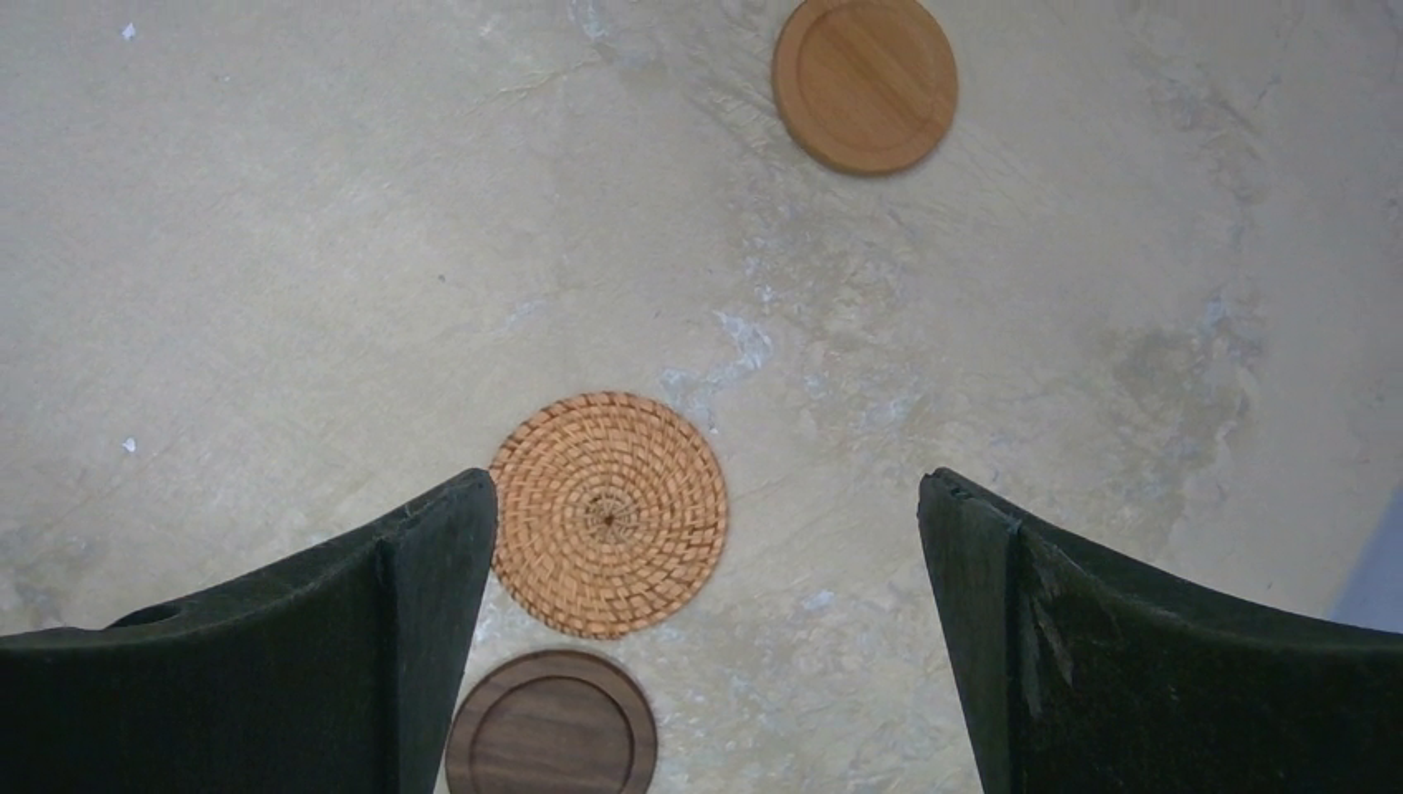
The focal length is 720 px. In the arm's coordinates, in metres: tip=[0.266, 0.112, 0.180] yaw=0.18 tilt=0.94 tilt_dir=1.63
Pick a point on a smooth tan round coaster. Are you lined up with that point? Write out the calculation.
Smooth tan round coaster: at (864, 58)
Going straight down, the gripper lands at: (652, 455)
Offset right in the picture ≈ 0.098 m
Offset up in the picture ≈ 0.183 m
Picture right, in the arm's axes = (cos(yaw), sin(yaw)) = (cos(0.18), sin(0.18)) = (0.984, 0.179)
Picture up, in the arm's axes = (-sin(yaw), cos(yaw)) = (-0.179, 0.984)
Move = offset right × picture right + offset up × picture up = 0.098 × (0.984, 0.179) + 0.183 × (-0.179, 0.984) = (0.064, 0.198) m
Target = tip + move = (0.266, 0.112) + (0.064, 0.198) = (0.330, 0.310) m
Length of the move = √(0.064² + 0.198²) = 0.208 m
Lined up (within 0.02 m)? 0.208 ≥ 0.02, so no
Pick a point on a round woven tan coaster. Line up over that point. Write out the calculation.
Round woven tan coaster: at (606, 470)
Going straight down, the gripper lands at: (652, 455)
Offset right in the picture ≈ -0.020 m
Offset up in the picture ≈ -0.006 m
Picture right, in the arm's axes = (cos(yaw), sin(yaw)) = (cos(0.18), sin(0.18)) = (0.984, 0.179)
Picture up, in the arm's axes = (-sin(yaw), cos(yaw)) = (-0.179, 0.984)
Move = offset right × picture right + offset up × picture up = -0.020 × (0.984, 0.179) + (-0.006) × (-0.179, 0.984) = (-0.019, -0.009) m
Target = tip + move = (0.266, 0.112) + (-0.019, -0.009) = (0.247, 0.103) m
Length of the move = √((-0.019)² + (-0.009)²) = 0.021 m
Lined up to begin with (within 0.02 m)? 0.021 ≥ 0.02, so no
